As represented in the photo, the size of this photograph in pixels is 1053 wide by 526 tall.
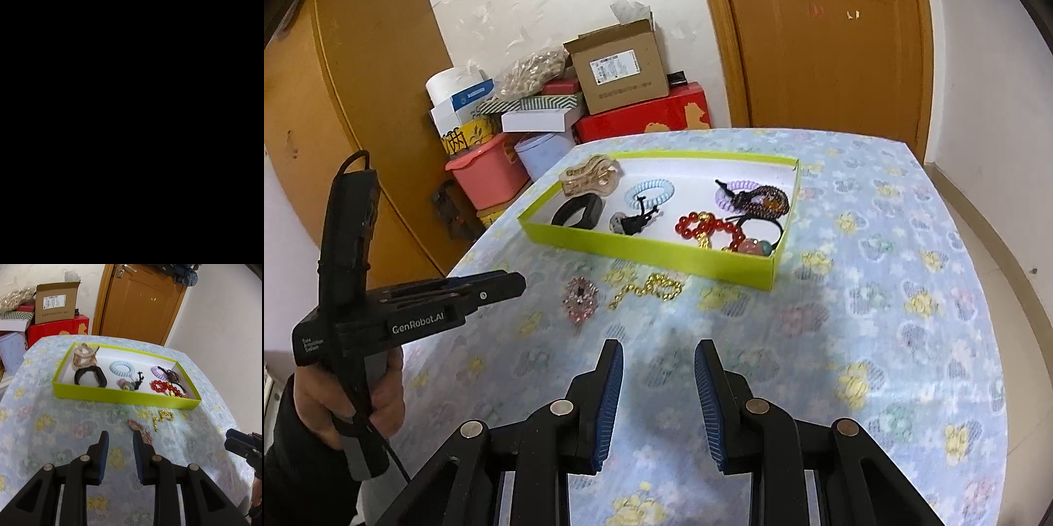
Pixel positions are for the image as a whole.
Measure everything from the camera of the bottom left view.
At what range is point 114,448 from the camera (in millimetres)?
148

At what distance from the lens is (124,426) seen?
0.18 metres

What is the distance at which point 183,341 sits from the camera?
1.27 metres

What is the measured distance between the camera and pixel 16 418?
0.405 ft

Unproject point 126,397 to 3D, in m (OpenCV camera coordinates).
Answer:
(-0.007, 0.004, 0.192)

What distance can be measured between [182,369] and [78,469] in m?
0.32

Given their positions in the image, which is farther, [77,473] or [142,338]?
[142,338]

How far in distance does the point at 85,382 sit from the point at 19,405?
0.423 ft

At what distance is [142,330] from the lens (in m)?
1.10

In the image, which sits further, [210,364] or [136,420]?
[210,364]

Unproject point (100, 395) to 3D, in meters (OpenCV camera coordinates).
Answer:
(-0.046, 0.000, 0.181)

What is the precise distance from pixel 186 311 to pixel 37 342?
1.49 m

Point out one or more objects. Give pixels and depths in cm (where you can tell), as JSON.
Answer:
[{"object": "pink rhinestone clip", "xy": [135, 425], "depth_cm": 17.9}, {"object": "gold chain", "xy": [163, 417]}, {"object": "black band", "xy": [89, 377]}, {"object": "lime-green tray", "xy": [122, 396], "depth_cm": 18.9}, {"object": "blue coil hair tie", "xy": [122, 368]}, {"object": "blue bin", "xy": [11, 352]}]

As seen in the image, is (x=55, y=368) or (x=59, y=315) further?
(x=59, y=315)

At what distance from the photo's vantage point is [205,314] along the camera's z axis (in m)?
0.91

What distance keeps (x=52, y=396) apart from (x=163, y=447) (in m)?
0.19

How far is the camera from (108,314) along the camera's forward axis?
802 mm

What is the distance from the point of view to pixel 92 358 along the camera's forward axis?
0.22 metres
